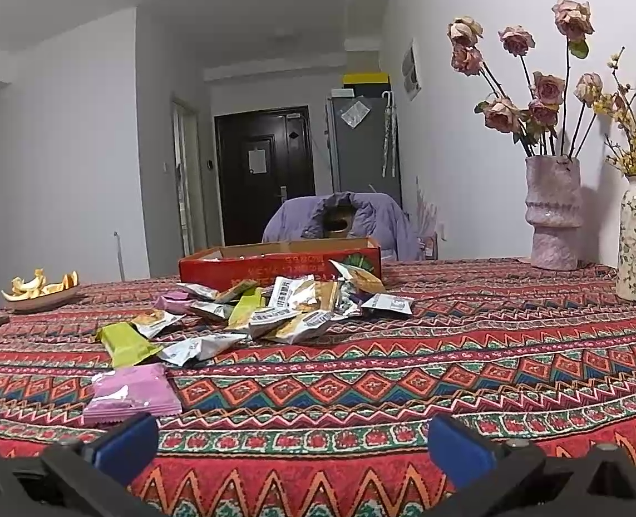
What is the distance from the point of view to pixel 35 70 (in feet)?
9.023

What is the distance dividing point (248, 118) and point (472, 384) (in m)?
5.147

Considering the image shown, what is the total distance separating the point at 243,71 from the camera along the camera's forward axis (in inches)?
180.59

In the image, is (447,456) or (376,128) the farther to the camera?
(376,128)

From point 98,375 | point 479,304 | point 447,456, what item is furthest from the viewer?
point 479,304

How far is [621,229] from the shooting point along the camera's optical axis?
1.686ft

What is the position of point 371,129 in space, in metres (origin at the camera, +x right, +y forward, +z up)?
(0.445, 3.275, 1.068)

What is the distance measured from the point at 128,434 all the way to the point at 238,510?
0.119 m

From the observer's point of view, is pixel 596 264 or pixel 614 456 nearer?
pixel 614 456

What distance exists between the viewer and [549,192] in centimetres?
73.9

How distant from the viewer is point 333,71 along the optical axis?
4776mm

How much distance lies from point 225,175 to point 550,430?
16.994ft

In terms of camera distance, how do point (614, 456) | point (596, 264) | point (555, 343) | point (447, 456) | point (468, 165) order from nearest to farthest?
point (614, 456) < point (447, 456) < point (555, 343) < point (596, 264) < point (468, 165)

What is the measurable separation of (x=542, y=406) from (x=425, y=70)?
230.1cm

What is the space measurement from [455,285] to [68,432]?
23.31 inches

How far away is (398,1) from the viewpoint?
2507 millimetres

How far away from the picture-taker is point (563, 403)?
246 mm

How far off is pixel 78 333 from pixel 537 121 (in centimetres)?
88.2

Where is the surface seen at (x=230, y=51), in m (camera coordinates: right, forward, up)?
(-0.936, 4.193, 2.373)

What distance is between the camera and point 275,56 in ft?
14.682

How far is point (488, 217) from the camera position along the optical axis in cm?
150.1

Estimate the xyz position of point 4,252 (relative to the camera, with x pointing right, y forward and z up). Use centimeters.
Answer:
(-281.6, 296.1, 16.3)

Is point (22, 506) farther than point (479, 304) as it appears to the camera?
No
